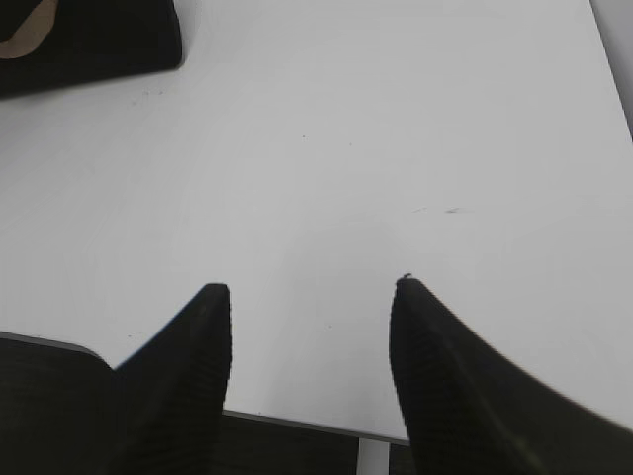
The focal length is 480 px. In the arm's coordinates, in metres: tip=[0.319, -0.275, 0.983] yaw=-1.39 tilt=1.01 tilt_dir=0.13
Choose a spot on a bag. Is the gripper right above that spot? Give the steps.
Bag: pixel (90, 41)
Spot straight below the gripper: (282, 452)
Offset right in the image ≈ -0.168 m
Offset up in the image ≈ 0.307 m
Image right, in the arm's axes = (cos(yaw), sin(yaw)) = (cos(-1.39), sin(-1.39)) = (0.180, -0.984)
Image up, in the arm's axes = (-sin(yaw), cos(yaw)) = (0.984, 0.180)
Move = offset right × image right + offset up × image up = -0.168 × (0.180, -0.984) + 0.307 × (0.984, 0.180) = (0.272, 0.221) m
Goal = tip + move = (0.319, -0.275) + (0.272, 0.221) = (0.591, -0.054) m
Distance to move = √(0.272² + 0.221²) = 0.350 m
Lined up (within 0.02 m)? 0.350 ≥ 0.02, so no
